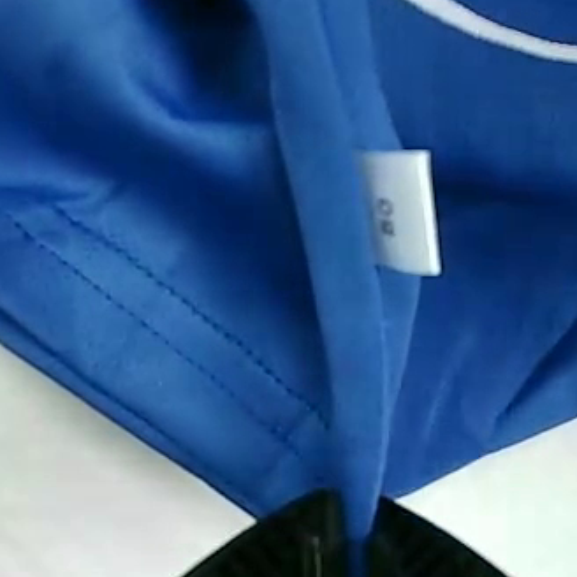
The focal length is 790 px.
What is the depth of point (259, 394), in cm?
16.0
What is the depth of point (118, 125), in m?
0.142
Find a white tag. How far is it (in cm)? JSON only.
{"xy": [401, 211], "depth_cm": 14.0}
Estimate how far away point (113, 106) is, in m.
0.140
